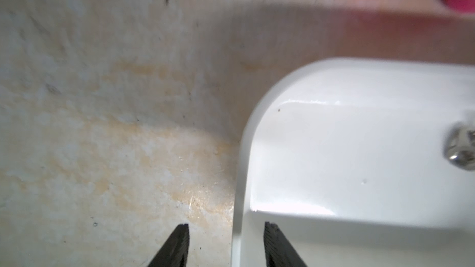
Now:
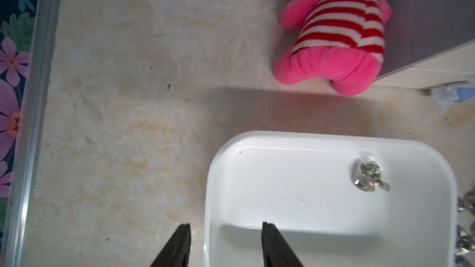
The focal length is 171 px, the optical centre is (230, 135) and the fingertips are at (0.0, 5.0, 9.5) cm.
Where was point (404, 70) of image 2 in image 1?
out of view
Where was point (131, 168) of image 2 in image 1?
[117, 131]
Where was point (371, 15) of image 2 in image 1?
out of view
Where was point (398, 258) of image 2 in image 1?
out of view
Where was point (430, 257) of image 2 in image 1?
out of view
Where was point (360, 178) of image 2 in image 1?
[463, 151]
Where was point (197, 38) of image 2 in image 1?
out of view
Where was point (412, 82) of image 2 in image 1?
out of view
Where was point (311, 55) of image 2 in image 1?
out of view
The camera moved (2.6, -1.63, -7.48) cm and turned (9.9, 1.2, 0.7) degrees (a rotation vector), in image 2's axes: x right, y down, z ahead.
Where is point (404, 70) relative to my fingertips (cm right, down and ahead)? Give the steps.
Match in image 1: out of view, so can't triangulate
Depth by eye ≈ 17.9 cm
Right of the camera ≈ 18.3 cm
Down from the camera ≈ -6.4 cm
From the fingertips = (right, down, depth) − fingertips = (18.3, -6.4, 17.9) − (0.0, 5.0, 9.5) = (18.3, -11.4, 8.4) cm
Between the fingers? no
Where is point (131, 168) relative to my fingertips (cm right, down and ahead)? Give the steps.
Match in image 1: (117, 131)
Lens distortion: small
Corrected for the turn = (117, 131) rotated by (-9.9, -1.2, -0.7) degrees = (111, 162)
Shift in x = 111 − 131 = -20 px
Pixels from centre = 111 − 230 = -119 px
Depth = (focal length × move right − pixels from centre × move ahead) ÷ shift = (171 × 2.6 − (-119) × (-7.48)) ÷ (-20) = (444.6 − 890.12) ÷ (-20) = -445.52 ÷ (-20) = 22.3 cm
Right of the camera ≈ -13.0 cm
Down from the camera ≈ 4.0 cm
From the fingertips = (right, down, depth) − fingertips = (-13.0, 4.0, 22.3) − (0.0, 5.0, 9.5) = (-13.0, -1.0, 12.8) cm
Between the fingers? no
